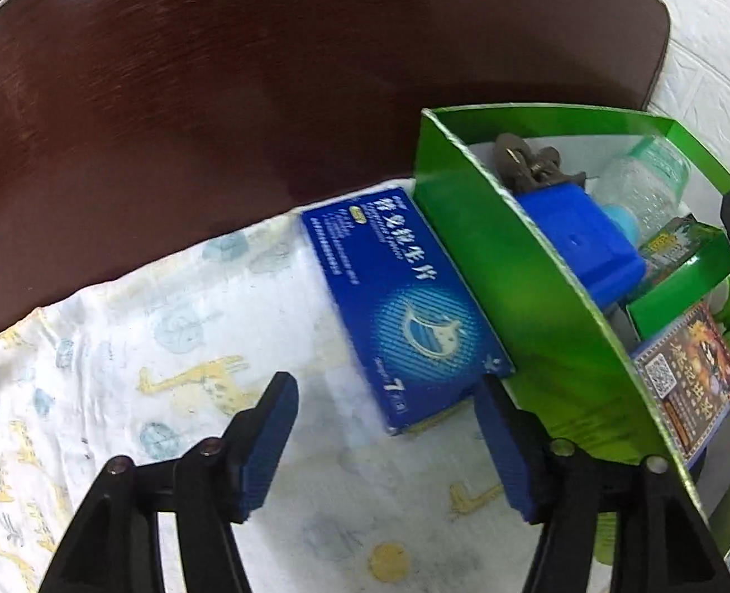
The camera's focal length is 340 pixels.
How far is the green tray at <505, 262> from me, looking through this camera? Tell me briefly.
Depth: 12.3 centimeters.
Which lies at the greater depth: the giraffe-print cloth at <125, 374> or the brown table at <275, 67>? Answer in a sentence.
That's the giraffe-print cloth.
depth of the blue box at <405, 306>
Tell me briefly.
14.6 centimeters or so.
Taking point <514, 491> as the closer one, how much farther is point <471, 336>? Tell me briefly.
Approximately 6.7 centimeters.
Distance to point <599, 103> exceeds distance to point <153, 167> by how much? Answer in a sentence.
Point <599, 103> sits 6.1 centimeters further back.
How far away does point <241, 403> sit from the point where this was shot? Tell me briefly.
13.8 centimeters, roughly.
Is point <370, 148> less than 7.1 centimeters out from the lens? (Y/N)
N
